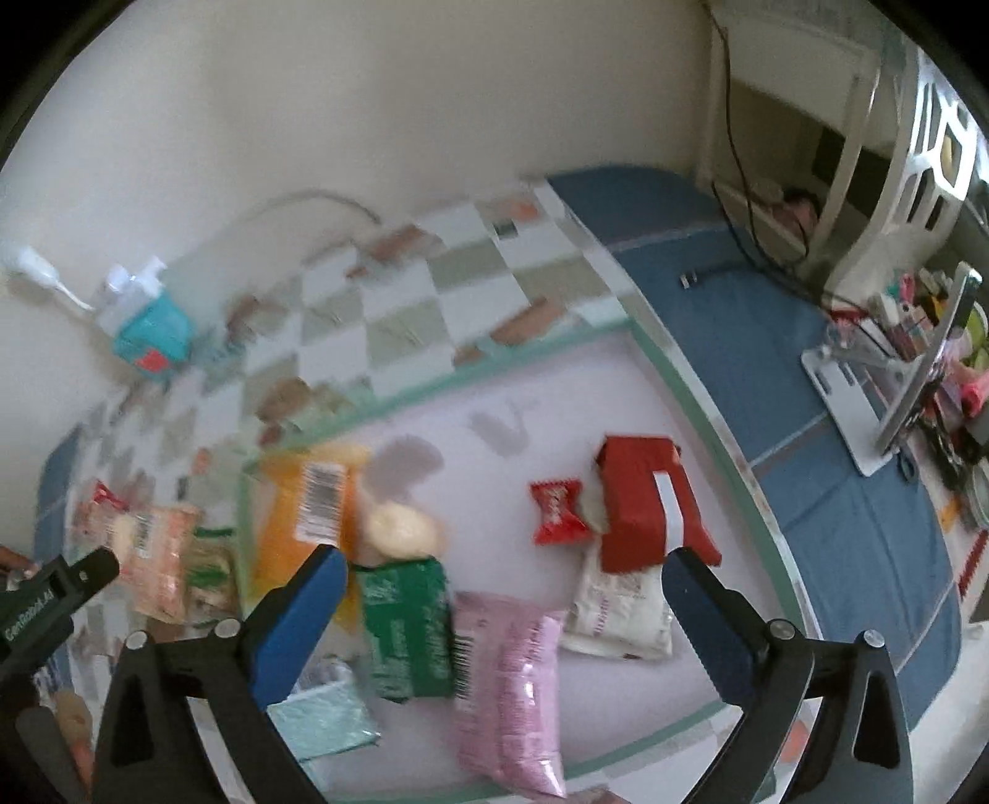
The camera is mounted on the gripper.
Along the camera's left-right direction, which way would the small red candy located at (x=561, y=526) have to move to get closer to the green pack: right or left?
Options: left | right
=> left
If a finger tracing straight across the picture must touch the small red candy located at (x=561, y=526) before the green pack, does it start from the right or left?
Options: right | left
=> right
